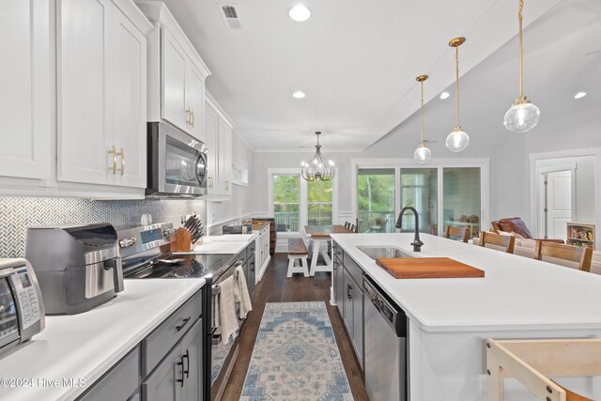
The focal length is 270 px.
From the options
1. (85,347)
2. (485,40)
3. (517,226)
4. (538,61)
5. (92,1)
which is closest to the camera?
(85,347)

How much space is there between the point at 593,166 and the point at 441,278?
5.55 meters

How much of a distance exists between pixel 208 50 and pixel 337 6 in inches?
45.4

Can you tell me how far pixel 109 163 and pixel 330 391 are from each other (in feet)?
6.42

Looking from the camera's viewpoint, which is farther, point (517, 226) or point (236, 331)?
point (517, 226)

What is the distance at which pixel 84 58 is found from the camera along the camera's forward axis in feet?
3.61

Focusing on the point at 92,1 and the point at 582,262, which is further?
the point at 582,262

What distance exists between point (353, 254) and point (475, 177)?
21.2 feet

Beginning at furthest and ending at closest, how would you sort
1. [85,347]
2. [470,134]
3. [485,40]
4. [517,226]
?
[470,134] → [517,226] → [485,40] → [85,347]

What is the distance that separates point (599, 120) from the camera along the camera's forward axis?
466 centimetres

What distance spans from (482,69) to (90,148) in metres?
4.75

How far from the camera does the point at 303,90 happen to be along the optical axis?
319 centimetres

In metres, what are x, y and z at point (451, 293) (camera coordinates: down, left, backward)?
(0.42, -0.68, -1.23)

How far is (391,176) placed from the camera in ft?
23.0

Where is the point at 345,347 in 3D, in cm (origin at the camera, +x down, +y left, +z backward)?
(132, -40, -243)

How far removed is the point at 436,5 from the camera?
179 centimetres

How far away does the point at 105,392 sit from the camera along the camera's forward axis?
761mm

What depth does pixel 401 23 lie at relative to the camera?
1.97 meters

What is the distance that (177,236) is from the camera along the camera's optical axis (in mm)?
2342

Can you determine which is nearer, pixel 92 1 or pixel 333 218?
pixel 92 1

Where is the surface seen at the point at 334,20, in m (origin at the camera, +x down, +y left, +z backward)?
(-1.29, -0.25, -1.94)

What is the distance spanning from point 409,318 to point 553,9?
3.62m

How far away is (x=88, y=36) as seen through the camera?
44.3 inches
